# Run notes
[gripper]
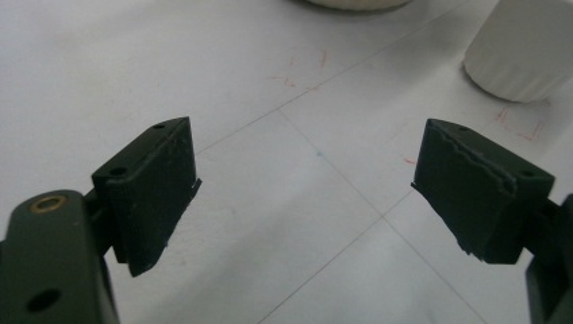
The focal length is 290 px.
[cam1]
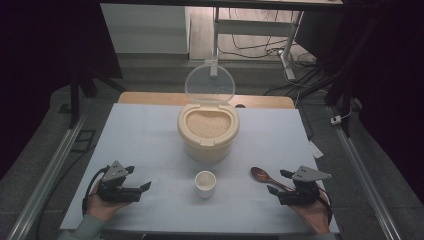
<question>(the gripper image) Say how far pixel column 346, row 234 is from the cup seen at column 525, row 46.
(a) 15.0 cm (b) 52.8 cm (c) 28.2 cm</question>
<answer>a</answer>
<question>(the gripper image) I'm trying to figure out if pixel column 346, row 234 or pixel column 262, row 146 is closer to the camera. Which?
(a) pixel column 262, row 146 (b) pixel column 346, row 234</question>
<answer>b</answer>
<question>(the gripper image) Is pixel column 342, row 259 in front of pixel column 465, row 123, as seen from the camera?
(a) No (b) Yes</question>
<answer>b</answer>
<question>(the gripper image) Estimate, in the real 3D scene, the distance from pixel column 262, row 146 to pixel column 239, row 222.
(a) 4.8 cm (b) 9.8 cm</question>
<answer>a</answer>
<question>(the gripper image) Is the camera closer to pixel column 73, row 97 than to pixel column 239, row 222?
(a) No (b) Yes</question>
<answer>a</answer>
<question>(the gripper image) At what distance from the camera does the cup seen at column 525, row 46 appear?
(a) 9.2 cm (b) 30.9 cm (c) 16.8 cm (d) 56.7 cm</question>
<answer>c</answer>
